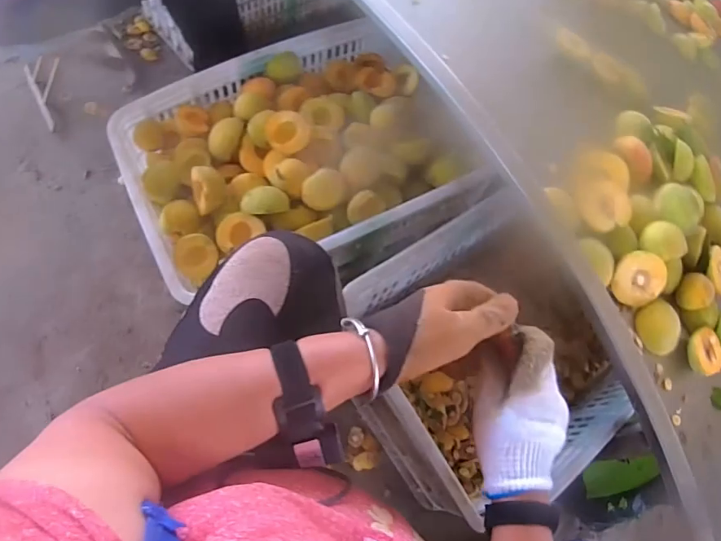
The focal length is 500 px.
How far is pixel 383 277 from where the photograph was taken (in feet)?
2.10

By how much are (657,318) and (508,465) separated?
0.842ft

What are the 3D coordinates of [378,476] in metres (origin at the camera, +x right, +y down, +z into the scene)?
(0.038, 0.346, 0.793)

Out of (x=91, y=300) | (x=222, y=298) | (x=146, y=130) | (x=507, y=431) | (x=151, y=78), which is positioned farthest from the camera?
(x=151, y=78)

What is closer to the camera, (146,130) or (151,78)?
(146,130)

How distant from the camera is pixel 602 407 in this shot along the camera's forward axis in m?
0.66

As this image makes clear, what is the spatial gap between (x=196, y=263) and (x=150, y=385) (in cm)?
33.1

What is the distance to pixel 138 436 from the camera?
29.4 cm

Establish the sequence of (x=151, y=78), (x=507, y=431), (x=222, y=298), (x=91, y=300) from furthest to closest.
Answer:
(x=151, y=78) → (x=91, y=300) → (x=222, y=298) → (x=507, y=431)

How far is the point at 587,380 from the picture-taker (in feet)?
2.70

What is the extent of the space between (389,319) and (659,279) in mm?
330

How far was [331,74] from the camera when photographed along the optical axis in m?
0.79

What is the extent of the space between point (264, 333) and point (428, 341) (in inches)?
5.87

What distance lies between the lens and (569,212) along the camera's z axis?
49.3 centimetres

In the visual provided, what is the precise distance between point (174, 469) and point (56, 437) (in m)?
0.09

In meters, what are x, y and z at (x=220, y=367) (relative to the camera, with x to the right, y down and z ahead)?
(-0.098, 0.068, 0.337)

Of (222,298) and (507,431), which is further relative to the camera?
(222,298)

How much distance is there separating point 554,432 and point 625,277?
0.20 meters

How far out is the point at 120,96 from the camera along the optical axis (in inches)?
37.88

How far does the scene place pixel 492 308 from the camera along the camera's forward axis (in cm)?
40.4

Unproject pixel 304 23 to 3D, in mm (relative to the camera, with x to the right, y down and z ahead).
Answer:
(-116, -596, 1091)

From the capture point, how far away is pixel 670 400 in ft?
1.57
